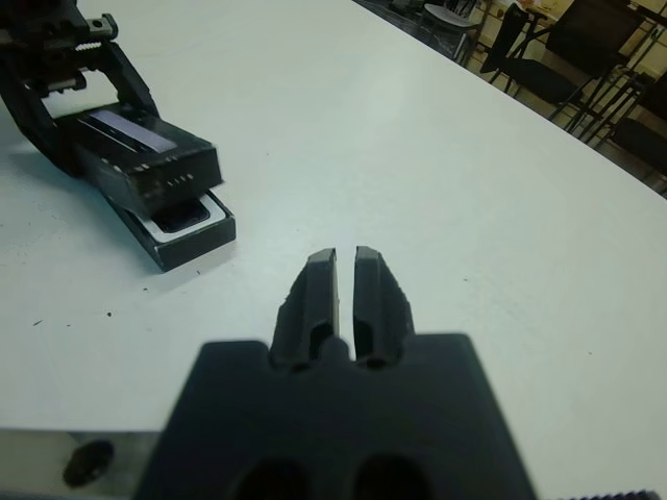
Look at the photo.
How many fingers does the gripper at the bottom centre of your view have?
Two fingers
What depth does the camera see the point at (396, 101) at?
39.4 cm.
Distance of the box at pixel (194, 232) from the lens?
18.0 cm.
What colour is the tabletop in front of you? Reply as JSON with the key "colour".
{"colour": "white"}
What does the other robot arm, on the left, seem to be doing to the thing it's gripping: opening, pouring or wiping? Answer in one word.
Opening
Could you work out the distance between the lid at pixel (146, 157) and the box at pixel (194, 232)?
4.7 cm.
